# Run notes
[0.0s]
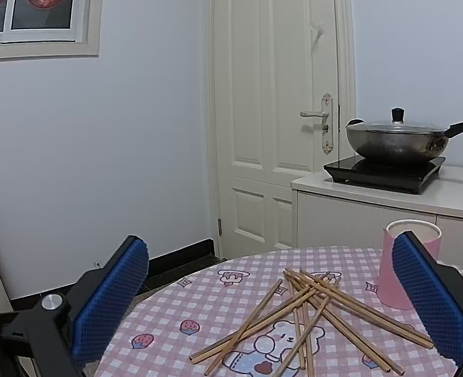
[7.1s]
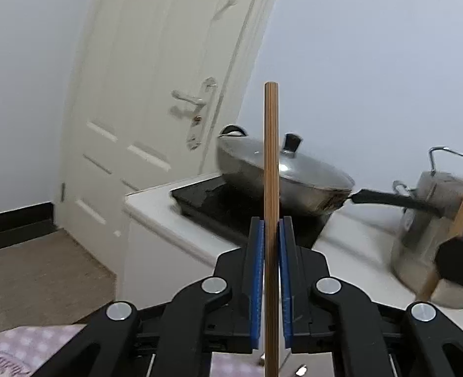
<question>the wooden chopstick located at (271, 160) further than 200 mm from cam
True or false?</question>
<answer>false</answer>
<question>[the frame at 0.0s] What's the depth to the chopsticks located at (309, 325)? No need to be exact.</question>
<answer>I'd estimate 351 mm.</answer>
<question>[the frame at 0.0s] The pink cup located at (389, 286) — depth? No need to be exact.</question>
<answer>365 mm or so.</answer>
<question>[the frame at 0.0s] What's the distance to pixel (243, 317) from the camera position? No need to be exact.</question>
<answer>Maybe 396 mm.</answer>
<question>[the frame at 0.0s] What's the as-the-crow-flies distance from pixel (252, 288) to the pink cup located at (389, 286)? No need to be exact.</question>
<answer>I'd say 208 mm.</answer>
